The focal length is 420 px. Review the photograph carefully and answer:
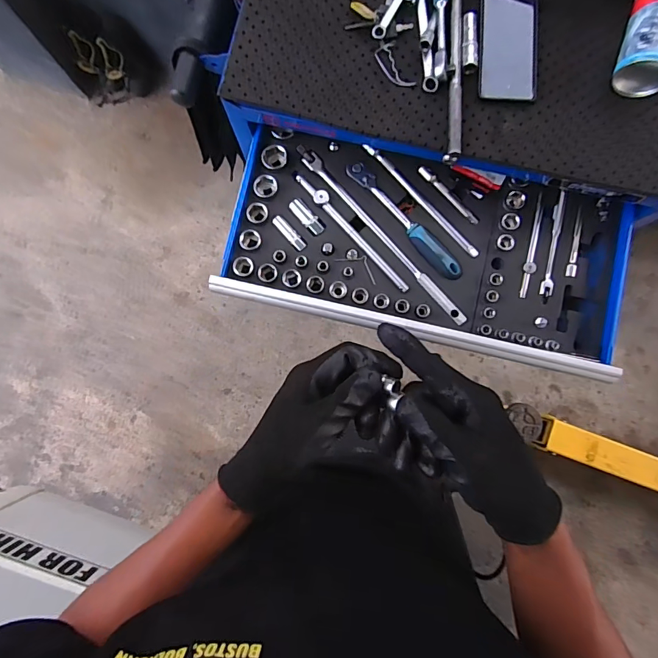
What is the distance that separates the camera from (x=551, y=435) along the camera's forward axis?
4.507ft

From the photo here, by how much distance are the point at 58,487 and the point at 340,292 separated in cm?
139.4

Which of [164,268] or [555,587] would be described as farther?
[164,268]

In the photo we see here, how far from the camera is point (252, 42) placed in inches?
23.22

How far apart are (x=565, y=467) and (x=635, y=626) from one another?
0.66 m

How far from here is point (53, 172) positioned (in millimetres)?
1599

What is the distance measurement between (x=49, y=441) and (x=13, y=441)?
0.12 metres

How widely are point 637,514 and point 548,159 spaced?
1.48 m

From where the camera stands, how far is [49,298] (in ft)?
5.08

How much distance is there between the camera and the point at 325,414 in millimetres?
333

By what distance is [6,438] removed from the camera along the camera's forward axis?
4.815 feet

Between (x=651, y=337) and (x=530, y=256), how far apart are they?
123.7 cm

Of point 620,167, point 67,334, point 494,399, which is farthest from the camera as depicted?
point 67,334

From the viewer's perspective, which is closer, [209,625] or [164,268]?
[209,625]

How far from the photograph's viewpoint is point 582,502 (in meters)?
1.52

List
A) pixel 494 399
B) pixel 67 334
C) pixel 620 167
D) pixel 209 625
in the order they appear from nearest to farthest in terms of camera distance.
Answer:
pixel 209 625 < pixel 494 399 < pixel 620 167 < pixel 67 334

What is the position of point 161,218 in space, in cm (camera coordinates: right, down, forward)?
(-62.8, -41.5, 158.7)

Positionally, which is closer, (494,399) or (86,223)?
(494,399)

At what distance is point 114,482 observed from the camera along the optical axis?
146.6 centimetres

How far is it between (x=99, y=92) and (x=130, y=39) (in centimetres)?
23.9

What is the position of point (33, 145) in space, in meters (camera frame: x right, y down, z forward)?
(-1.121, -0.698, 1.605)

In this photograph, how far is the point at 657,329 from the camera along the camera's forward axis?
1554mm

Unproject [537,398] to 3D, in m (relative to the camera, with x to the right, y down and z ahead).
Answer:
(0.758, 0.252, 1.539)
